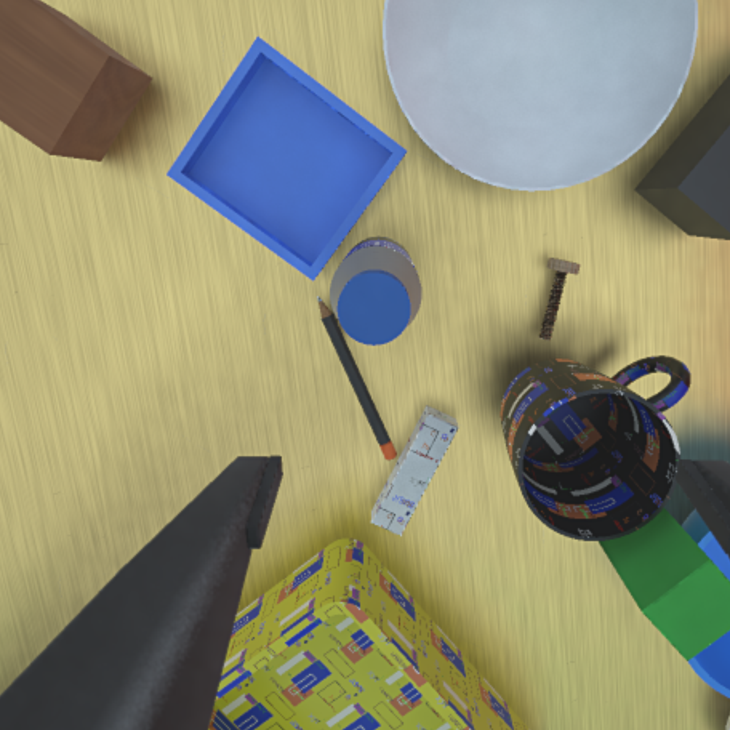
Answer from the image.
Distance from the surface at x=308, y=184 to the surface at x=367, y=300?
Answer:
6 inches
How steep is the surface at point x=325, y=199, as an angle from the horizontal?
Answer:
0°
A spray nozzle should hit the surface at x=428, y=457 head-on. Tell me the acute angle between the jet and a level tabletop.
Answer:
90°
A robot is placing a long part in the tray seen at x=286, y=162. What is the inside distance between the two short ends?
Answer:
4 inches
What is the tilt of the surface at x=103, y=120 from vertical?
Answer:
0°
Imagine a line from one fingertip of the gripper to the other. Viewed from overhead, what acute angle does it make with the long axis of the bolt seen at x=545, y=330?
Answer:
78°
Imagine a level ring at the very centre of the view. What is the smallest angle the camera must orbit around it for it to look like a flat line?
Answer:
75°
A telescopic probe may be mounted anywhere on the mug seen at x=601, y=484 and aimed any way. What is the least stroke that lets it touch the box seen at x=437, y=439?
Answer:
1 inch
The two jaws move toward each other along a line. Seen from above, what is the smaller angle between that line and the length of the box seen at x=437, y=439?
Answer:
64°
